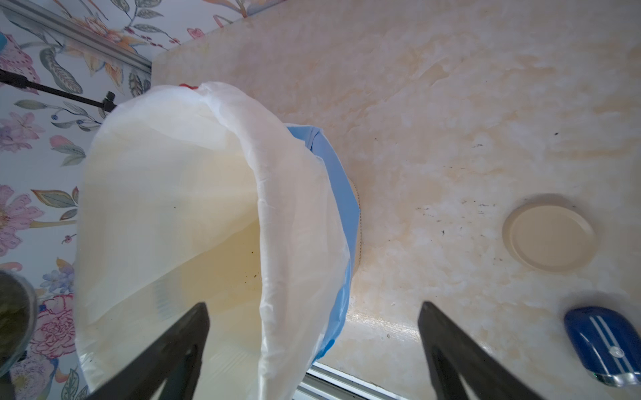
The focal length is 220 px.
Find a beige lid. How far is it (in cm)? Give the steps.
Position in the image: (548, 235)
Edges: (545, 270), (553, 205)
Apparent size = √((553 - 545)² + (270 - 205)²) = 65 px
Physical size ≈ 7.8 cm
Distance = focal length × physical size / apparent size = 220 × 7.8 / 65 = 26.4 cm
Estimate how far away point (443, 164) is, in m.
0.35
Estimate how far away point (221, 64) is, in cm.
58.7
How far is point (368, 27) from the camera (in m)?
0.41
